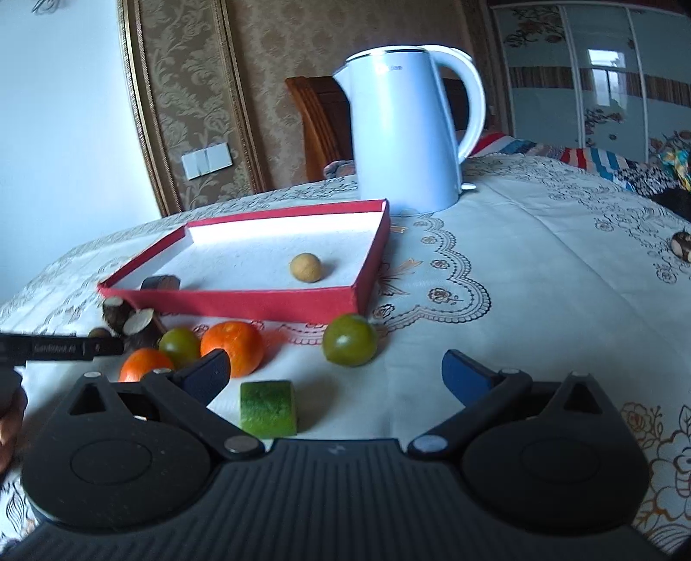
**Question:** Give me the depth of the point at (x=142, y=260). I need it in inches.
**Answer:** 15.3 inches.

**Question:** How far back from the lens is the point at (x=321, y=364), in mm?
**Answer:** 202 millimeters.

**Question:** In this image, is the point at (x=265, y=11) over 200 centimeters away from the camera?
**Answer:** No.

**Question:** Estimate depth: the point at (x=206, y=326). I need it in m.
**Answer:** 0.264 meters.

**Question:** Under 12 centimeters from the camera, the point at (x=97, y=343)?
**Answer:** No.

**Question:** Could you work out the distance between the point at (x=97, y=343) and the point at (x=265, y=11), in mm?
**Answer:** 1423 millimeters.

